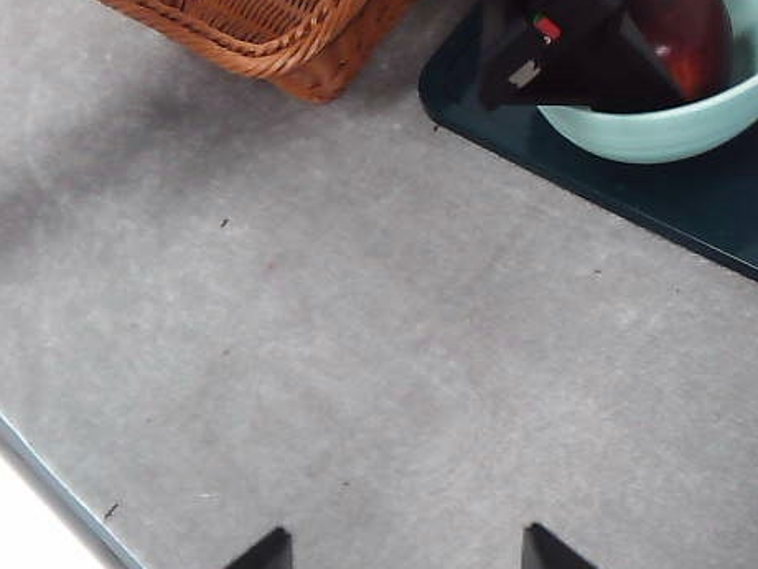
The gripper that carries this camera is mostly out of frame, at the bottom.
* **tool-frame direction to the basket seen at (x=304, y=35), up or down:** up
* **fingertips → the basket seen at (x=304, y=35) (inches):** 11
